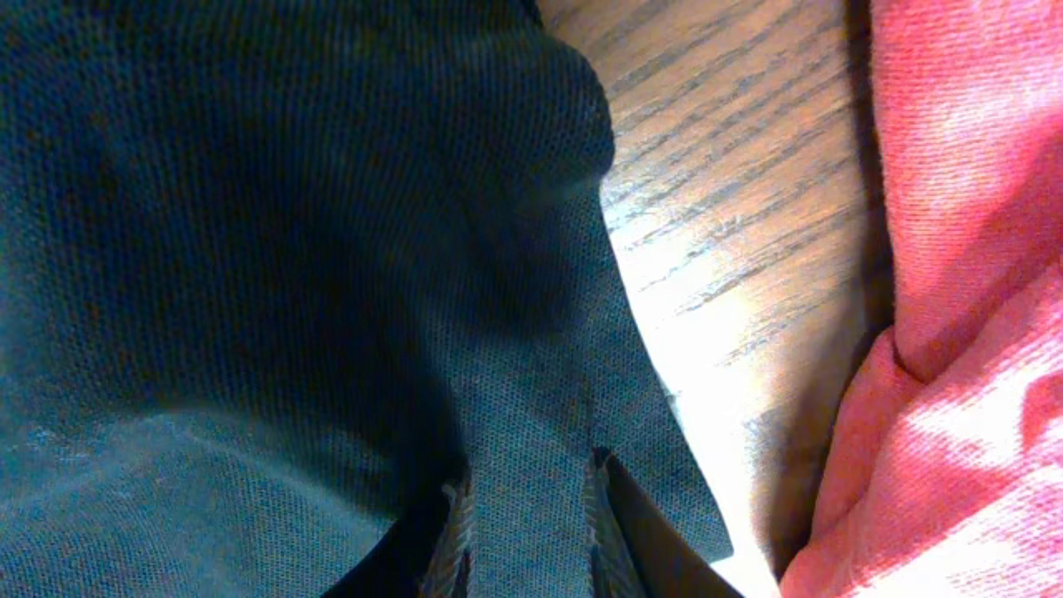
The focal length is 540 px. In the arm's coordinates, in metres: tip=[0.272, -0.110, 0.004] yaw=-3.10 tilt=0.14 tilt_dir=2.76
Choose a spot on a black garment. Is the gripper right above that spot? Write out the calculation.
Black garment: at (316, 316)
Going straight down, the gripper lands at: (516, 436)
Gap right in the image ~ -0.034 m
Gap up in the image ~ 0.030 m
Image right, in the arm's axes = (cos(yaw), sin(yaw)) = (cos(-3.10), sin(-3.10)) = (-0.999, -0.042)
Image up, in the arm's axes = (-sin(yaw), cos(yaw)) = (0.042, -0.999)
Move = gap right * image right + gap up * image up = -0.034 * (-0.999, -0.042) + 0.030 * (0.042, -0.999) = (0.035, -0.029) m
New position = tip + move = (0.272, -0.110) + (0.035, -0.029) = (0.307, -0.139) m
Length of the move = sqrt(0.035**2 + (-0.029)**2) = 0.045 m
Lined up (within 0.02 m)? 0.045 >= 0.02, so no
